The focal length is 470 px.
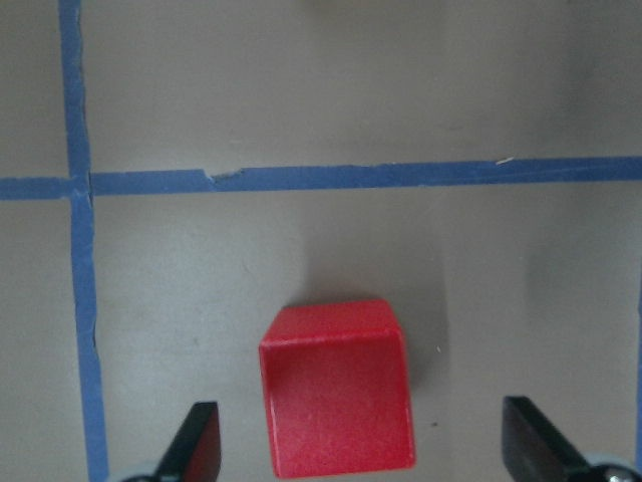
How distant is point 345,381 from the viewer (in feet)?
0.52

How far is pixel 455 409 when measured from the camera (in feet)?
0.68

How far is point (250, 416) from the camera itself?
0.689 ft

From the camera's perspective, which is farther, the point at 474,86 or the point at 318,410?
the point at 474,86

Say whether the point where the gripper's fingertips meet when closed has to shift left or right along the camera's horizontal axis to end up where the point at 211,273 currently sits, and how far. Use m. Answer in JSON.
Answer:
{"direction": "left", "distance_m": 0.061}

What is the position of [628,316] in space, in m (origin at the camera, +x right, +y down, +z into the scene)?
(0.131, 0.032, 0.199)

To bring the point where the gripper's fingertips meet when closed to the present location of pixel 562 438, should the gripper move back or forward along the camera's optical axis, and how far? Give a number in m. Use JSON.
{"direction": "back", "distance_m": 0.043}

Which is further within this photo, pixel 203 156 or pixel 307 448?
pixel 203 156

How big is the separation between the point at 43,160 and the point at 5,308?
0.07 metres

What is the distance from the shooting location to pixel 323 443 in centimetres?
15.9

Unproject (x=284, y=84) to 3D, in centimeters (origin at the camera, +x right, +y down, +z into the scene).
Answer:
(-1.6, -6.6, 19.6)

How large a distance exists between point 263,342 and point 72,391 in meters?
0.11

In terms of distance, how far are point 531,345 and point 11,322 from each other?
0.759 ft

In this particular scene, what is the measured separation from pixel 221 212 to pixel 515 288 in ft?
0.43

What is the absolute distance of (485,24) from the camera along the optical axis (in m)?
0.19

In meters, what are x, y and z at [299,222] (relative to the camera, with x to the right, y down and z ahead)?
(-0.010, -0.008, 0.201)

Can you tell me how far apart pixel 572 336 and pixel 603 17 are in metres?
0.13

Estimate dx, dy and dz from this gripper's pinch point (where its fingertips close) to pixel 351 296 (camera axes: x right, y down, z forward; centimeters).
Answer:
(0.1, -3.3, 4.3)

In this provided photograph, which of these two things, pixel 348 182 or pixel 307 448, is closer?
pixel 307 448

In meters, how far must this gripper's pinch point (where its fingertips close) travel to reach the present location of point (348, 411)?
0.004

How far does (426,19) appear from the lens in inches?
7.54

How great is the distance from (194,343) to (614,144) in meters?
0.20

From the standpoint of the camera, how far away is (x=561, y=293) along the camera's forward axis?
0.654 feet

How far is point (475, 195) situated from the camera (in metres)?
0.20

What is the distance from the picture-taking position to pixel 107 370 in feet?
0.69
